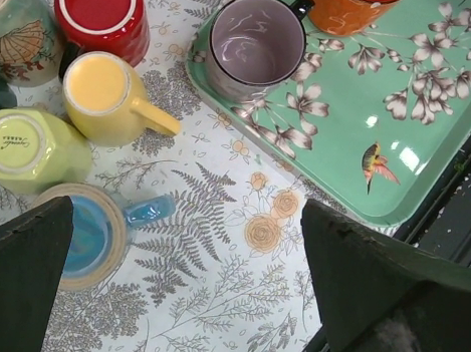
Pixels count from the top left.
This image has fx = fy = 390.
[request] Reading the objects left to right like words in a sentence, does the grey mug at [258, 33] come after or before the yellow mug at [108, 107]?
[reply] after
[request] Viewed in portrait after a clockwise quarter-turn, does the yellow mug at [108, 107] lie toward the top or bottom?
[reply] top
